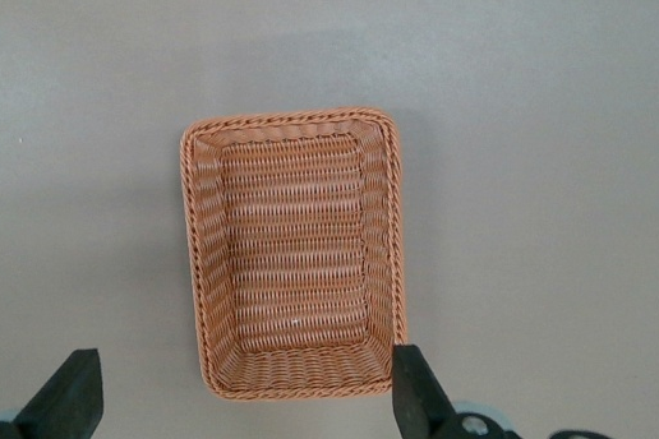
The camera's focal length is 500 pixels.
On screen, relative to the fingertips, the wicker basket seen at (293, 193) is higher.
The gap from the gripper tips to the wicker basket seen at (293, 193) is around 44.1 cm.
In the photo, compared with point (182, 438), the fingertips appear higher.
